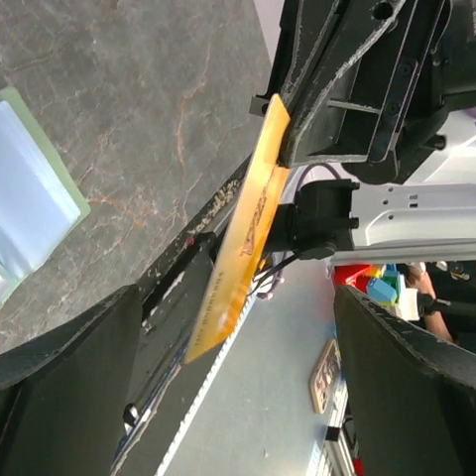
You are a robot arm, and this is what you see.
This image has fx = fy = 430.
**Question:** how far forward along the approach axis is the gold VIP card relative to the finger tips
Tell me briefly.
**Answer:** Looks like 19 millimetres.

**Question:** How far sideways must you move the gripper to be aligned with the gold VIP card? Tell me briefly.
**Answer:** Close to 2 millimetres right.

